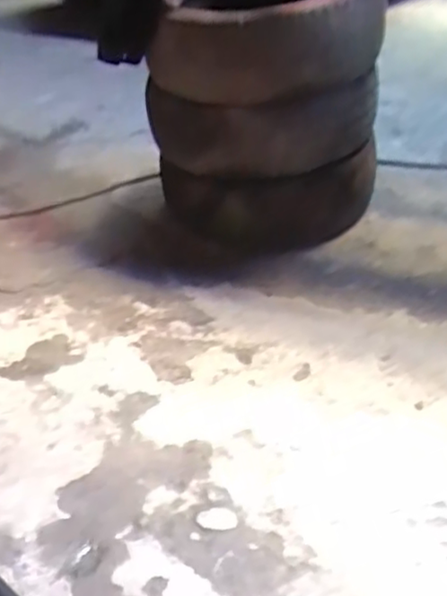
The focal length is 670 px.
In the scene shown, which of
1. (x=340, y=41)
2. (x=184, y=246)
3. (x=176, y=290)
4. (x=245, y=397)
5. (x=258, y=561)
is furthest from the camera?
(x=184, y=246)

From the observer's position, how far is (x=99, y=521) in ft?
3.132

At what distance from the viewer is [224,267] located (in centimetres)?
172.0

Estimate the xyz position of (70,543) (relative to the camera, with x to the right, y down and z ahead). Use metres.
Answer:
(-0.214, 0.344, 0.926)

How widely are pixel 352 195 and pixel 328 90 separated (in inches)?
10.85

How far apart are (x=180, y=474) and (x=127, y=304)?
499 millimetres

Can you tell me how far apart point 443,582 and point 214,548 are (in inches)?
12.01

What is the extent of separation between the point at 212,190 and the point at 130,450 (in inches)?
28.27

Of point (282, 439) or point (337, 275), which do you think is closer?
point (282, 439)

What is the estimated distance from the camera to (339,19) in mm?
1311

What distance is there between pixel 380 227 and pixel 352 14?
50.2 centimetres

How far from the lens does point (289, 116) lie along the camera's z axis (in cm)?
142.1

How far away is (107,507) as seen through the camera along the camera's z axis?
97.8 centimetres

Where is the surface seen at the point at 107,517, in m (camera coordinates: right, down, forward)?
(-0.169, 0.318, 0.963)

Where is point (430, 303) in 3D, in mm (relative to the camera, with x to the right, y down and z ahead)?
(436, 13, 1429)

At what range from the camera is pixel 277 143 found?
1.471 meters

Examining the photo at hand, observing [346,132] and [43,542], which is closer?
[43,542]

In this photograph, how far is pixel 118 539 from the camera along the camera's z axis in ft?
3.054

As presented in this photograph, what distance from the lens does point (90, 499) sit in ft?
3.251

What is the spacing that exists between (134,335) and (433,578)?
2.410 ft

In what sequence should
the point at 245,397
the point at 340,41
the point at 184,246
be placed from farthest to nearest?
the point at 184,246, the point at 340,41, the point at 245,397

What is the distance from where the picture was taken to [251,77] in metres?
1.331

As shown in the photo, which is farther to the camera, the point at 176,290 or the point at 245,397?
the point at 176,290
